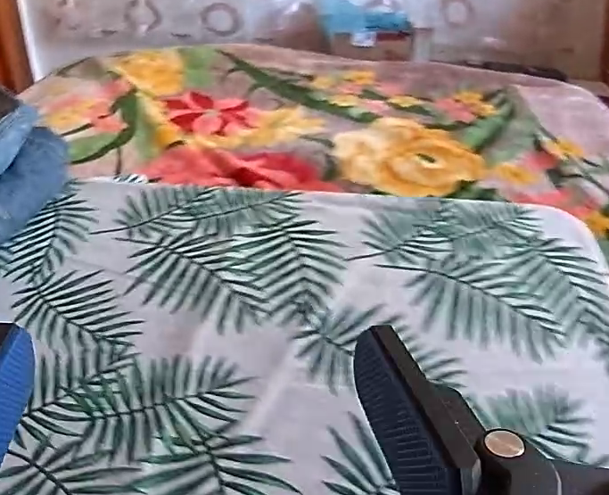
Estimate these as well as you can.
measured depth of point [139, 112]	1171 mm
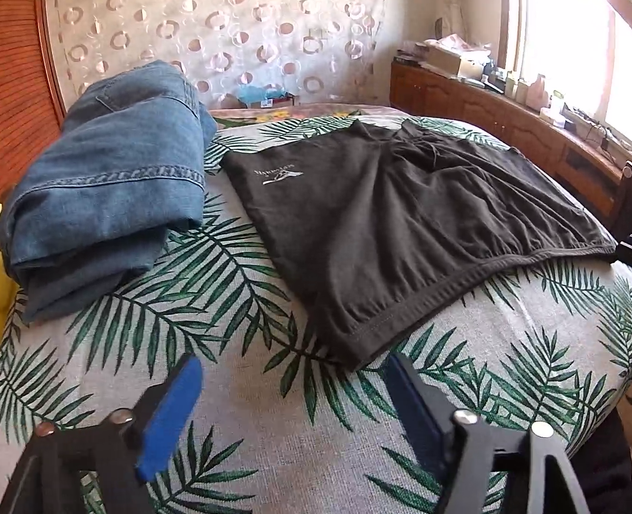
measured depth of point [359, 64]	1832 mm
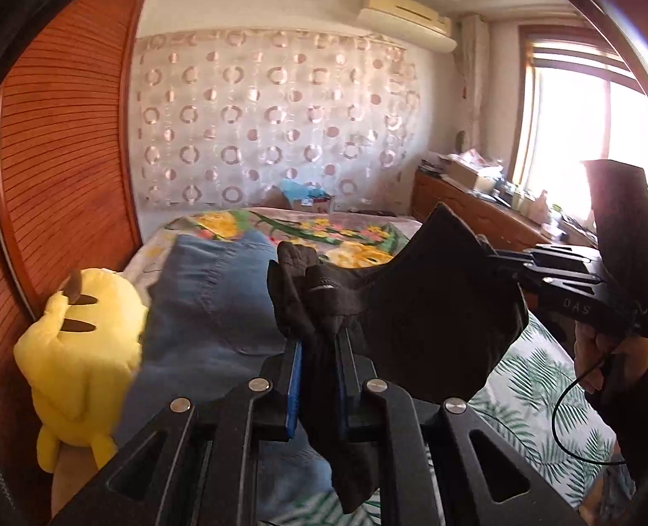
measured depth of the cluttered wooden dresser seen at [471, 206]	1606 mm
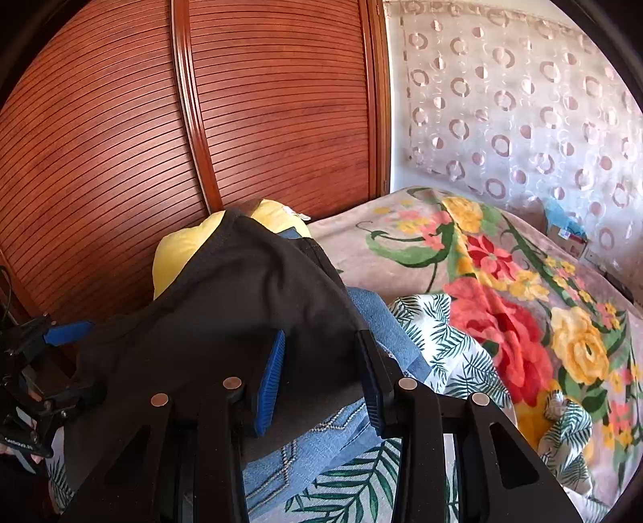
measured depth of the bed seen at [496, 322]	515 mm
